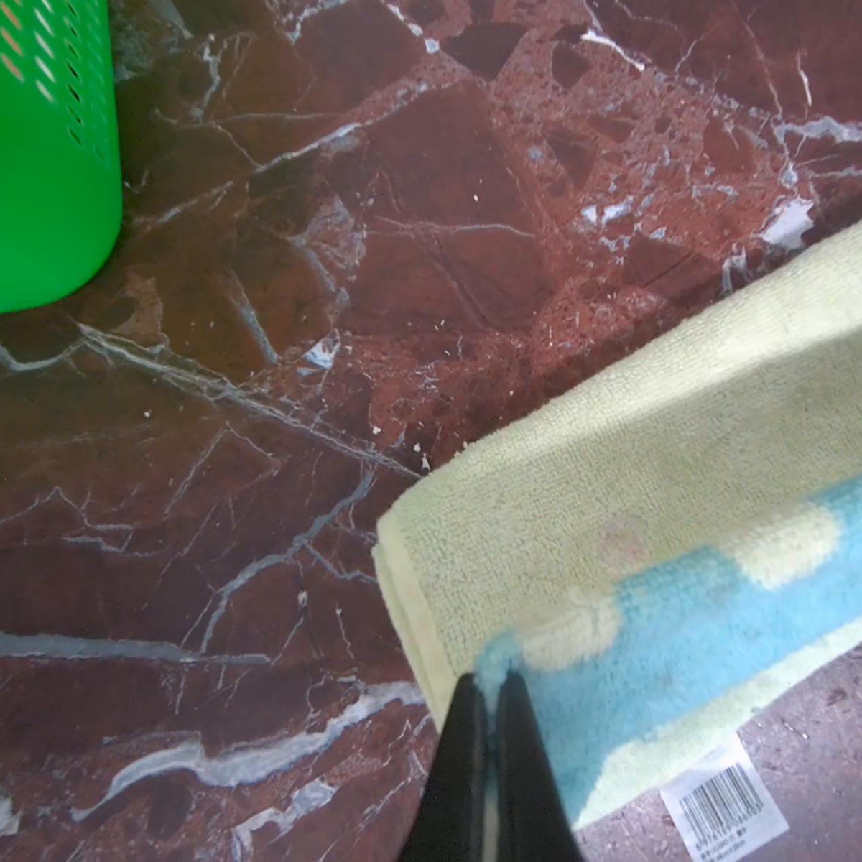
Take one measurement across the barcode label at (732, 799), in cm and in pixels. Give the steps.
Actual size: about 3.0 cm
Endpoints: (678, 831), (763, 782)
Apparent size = sqrt((763 - 678)^2 + (831 - 782)^2) = 98 px
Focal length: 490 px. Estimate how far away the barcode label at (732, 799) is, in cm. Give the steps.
Distance = focal length * actual size / apparent size = 490 * 3.0 / 98 = 15.0 cm
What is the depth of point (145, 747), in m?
0.160
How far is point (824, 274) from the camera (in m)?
0.152
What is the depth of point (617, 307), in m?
0.173
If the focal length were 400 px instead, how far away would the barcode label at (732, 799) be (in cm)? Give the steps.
Distance = focal length * actual size / apparent size = 400 * 3.0 / 98 = 12.2 cm
